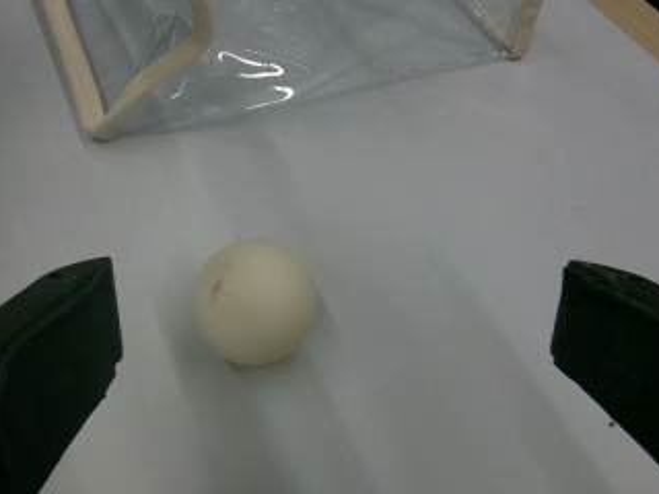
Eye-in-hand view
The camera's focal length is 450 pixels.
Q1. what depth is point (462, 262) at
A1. Depth: 189 millimetres.

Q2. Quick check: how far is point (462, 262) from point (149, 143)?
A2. roughly 145 millimetres

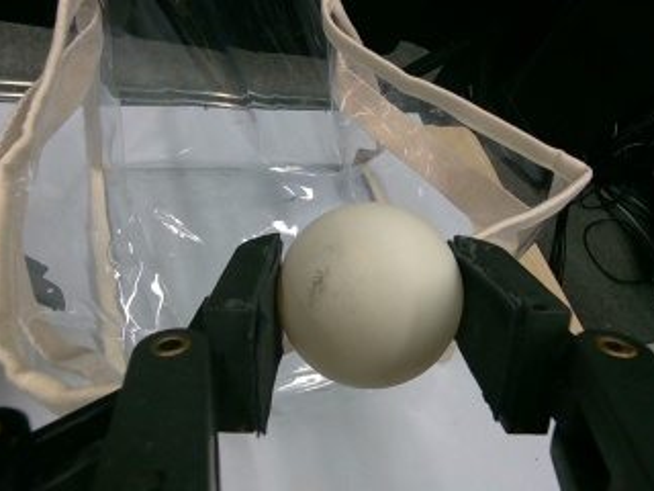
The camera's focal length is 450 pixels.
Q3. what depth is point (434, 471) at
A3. Depth: 312 millimetres.

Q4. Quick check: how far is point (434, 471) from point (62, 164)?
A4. roughly 359 millimetres

